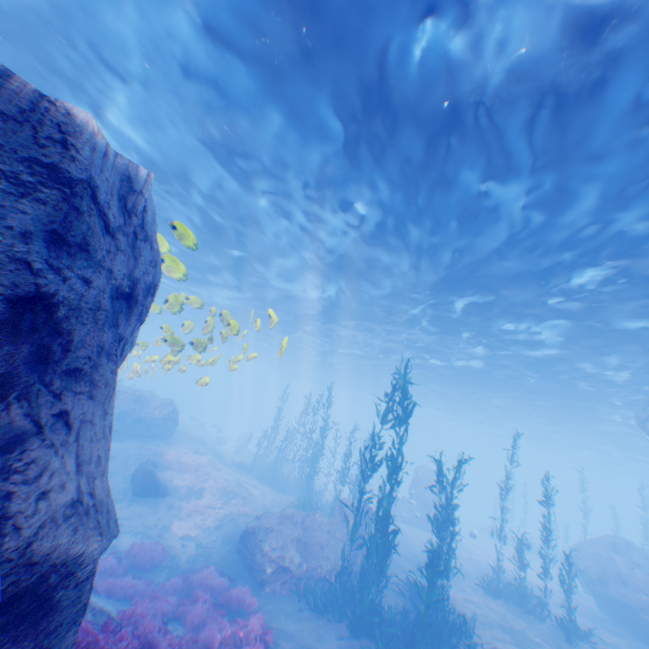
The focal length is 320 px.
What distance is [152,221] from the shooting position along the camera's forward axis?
5.60 meters

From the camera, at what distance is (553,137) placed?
8453 mm

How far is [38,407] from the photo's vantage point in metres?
3.64

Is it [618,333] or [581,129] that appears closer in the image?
[581,129]

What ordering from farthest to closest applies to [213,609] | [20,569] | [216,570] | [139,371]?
[139,371]
[216,570]
[213,609]
[20,569]

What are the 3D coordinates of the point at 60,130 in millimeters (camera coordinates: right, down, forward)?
(-2698, -1983, 3314)

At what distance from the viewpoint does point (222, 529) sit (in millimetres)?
14984

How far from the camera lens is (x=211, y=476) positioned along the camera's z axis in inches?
755

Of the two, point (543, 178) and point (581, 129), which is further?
point (543, 178)

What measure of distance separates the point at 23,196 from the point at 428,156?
1000cm

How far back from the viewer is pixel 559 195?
9914mm

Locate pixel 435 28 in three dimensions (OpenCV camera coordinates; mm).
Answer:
(2434, -6480, 7113)

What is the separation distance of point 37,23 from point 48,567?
14.4 meters

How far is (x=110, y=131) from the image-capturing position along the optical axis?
42.9 ft

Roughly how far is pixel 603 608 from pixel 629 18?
24.0 m

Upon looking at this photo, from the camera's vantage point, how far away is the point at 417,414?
54281mm

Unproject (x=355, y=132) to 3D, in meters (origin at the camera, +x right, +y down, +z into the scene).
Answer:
(0.95, -5.90, 9.96)

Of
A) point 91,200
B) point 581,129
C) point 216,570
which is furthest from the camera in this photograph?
point 216,570

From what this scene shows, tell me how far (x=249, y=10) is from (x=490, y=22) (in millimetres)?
5504

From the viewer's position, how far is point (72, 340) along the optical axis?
154 inches

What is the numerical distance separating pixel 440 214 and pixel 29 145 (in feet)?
38.2

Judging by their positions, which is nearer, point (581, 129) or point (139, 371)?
point (581, 129)

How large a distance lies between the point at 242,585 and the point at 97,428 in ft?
31.8
